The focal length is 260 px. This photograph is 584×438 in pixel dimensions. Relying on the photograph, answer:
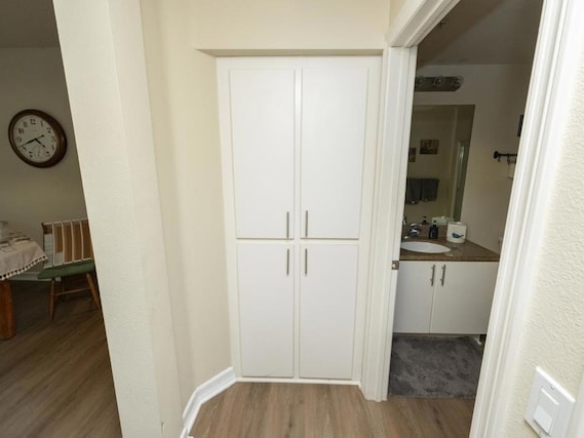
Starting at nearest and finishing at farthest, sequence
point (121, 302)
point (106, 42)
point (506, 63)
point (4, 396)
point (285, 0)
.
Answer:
point (106, 42), point (121, 302), point (285, 0), point (4, 396), point (506, 63)

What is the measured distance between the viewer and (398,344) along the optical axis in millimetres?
2413

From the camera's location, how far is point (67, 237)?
9.04 feet

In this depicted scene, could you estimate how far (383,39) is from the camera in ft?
4.70

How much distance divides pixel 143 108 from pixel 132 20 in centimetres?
33

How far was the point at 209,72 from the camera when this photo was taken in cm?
153

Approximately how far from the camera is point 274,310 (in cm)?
184

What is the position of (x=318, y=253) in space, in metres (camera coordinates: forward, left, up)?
(1.75, -0.18, -0.23)

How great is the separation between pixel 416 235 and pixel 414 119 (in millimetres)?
1088

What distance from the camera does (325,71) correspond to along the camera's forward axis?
154 cm

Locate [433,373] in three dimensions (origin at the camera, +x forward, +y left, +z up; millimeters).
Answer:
(2047, -1104, -1207)

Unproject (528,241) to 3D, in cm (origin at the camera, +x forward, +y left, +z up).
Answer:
(54, -48, -5)

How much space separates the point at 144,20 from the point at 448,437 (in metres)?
2.72

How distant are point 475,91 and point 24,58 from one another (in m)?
4.73

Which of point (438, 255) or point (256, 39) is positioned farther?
point (438, 255)

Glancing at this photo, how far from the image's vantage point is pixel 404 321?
2231 mm

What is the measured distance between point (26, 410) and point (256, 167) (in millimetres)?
2154

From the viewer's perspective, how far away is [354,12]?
1.42 m

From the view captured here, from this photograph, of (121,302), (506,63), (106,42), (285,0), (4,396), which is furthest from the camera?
(506,63)

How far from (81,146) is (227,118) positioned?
0.79m

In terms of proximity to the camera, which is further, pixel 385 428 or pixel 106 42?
pixel 385 428

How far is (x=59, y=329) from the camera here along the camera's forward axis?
2500 millimetres

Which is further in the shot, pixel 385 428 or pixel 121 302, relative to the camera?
pixel 385 428
